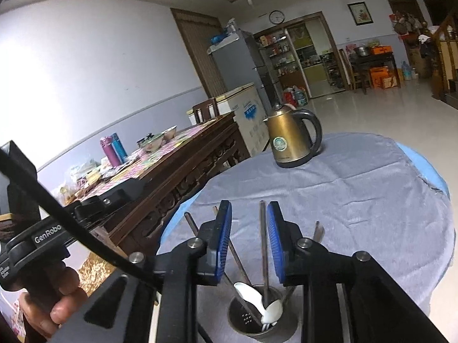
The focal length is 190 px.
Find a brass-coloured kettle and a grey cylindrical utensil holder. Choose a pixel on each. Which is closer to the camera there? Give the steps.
Brass-coloured kettle: pixel (293, 148), depth ~ 67.0 cm
Grey cylindrical utensil holder: pixel (241, 322), depth ~ 19.2 cm
Comparison: 19.2 < 67.0
Closer: grey cylindrical utensil holder
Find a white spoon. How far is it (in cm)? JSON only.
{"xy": [271, 315], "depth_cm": 16.9}
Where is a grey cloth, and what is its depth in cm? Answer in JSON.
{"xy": [369, 197], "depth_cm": 40.3}
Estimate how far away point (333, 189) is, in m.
0.494
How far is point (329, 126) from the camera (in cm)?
248.1
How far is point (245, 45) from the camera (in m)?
2.741
